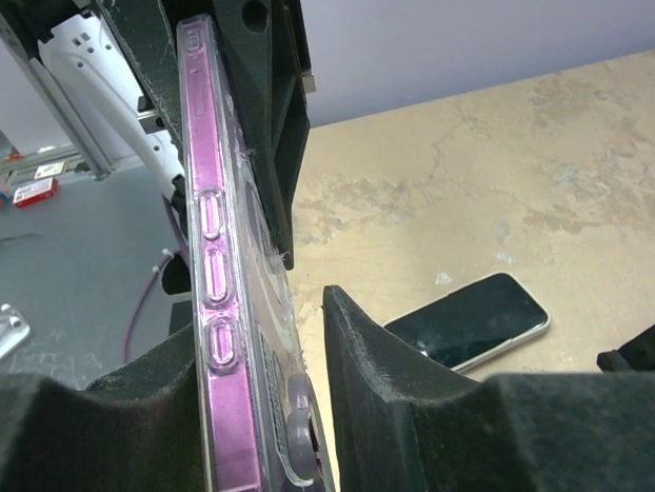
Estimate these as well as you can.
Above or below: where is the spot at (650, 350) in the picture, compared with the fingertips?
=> below
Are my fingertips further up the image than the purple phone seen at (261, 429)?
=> yes
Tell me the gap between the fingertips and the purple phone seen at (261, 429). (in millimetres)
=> ~76 mm
